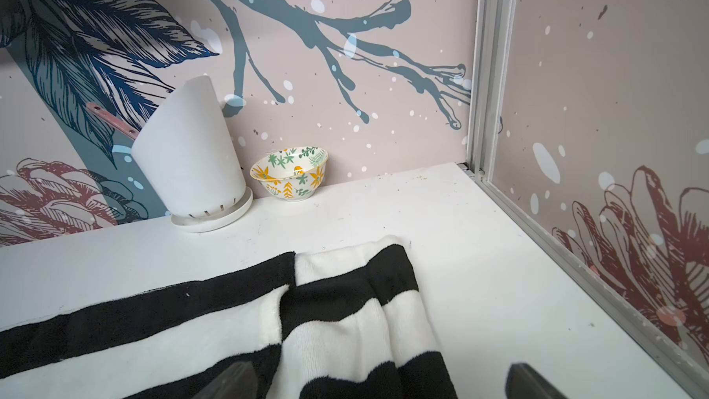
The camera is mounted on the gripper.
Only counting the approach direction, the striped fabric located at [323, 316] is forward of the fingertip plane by 0.13 m.
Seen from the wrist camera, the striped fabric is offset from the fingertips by 0.05 m to the left.
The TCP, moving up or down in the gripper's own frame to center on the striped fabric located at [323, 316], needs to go 0.10 m down.
